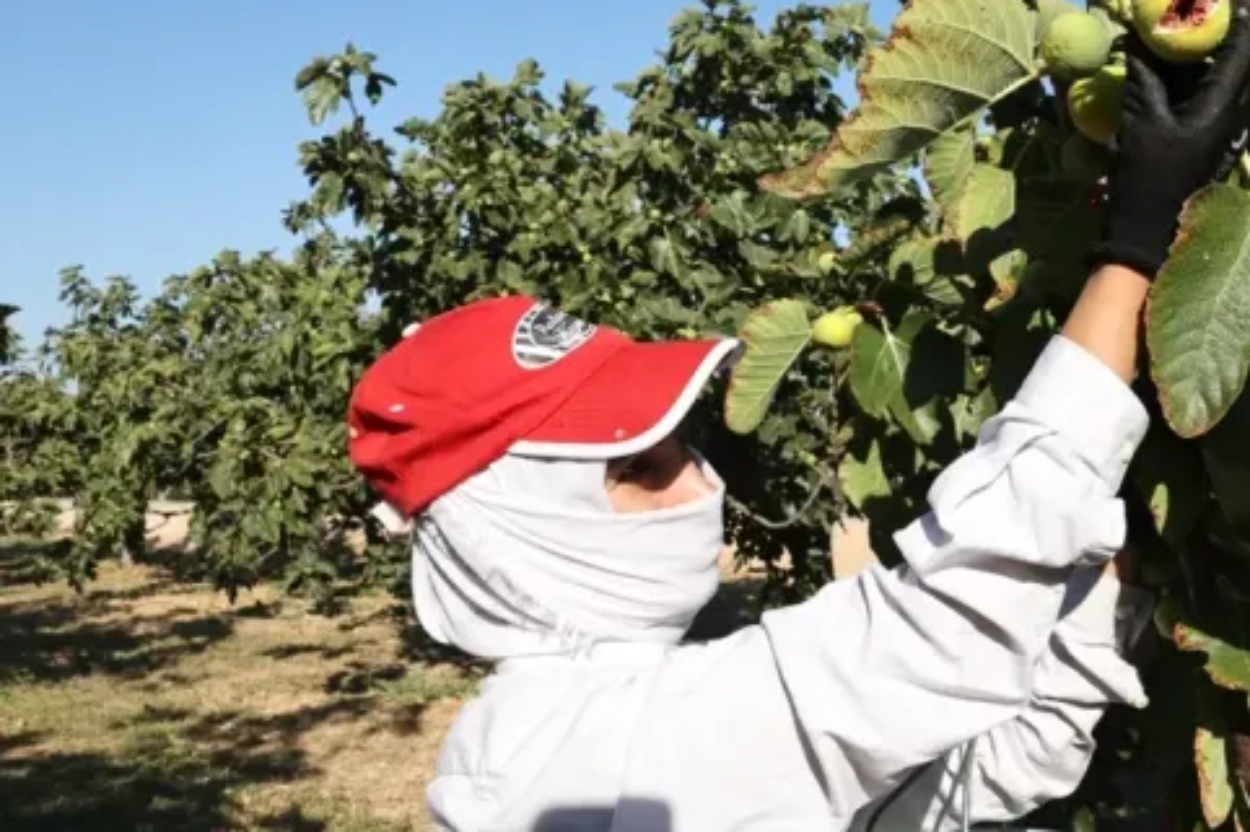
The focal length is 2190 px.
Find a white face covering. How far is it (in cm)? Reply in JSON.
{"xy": [561, 563], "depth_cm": 155.6}
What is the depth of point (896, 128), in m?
1.310
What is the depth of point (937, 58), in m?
1.273
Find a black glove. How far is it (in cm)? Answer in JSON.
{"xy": [1178, 133], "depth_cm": 119.1}
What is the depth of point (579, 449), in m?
1.555
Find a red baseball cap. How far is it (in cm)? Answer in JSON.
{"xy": [517, 395], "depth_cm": 156.2}
